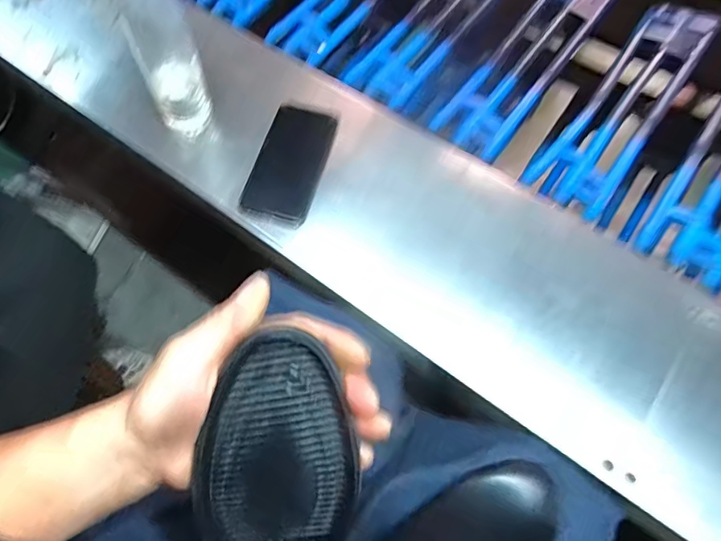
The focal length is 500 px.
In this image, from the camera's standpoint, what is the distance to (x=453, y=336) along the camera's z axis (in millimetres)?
546

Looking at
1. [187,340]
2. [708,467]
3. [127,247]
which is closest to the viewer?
[187,340]

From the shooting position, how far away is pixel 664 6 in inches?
33.73

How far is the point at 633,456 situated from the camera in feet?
1.647

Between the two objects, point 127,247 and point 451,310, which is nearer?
point 451,310

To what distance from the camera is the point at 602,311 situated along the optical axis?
21.88 inches

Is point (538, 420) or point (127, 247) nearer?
point (538, 420)

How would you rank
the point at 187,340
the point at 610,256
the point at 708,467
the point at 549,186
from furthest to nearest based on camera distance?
the point at 549,186 → the point at 610,256 → the point at 708,467 → the point at 187,340

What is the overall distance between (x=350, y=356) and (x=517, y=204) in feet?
1.283

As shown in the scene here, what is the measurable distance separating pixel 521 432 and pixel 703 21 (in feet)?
2.387

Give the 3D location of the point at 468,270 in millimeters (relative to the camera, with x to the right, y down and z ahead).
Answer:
(115, 0, 564)

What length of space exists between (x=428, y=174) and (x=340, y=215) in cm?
12.1

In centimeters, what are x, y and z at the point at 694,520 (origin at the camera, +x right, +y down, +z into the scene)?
(28.7, 21.7, 47.9)

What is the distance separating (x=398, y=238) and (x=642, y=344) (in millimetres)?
269

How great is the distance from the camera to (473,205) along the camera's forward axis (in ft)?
1.944

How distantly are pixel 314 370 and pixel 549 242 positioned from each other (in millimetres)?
381

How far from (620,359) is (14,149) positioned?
6.289 feet

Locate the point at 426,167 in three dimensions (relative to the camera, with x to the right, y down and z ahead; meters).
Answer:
(0.077, -0.126, 0.624)

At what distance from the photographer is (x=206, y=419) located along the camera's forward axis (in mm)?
270

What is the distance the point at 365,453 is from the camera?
0.294m

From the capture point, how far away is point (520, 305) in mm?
551

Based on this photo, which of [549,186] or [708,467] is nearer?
[708,467]

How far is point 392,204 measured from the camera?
595mm
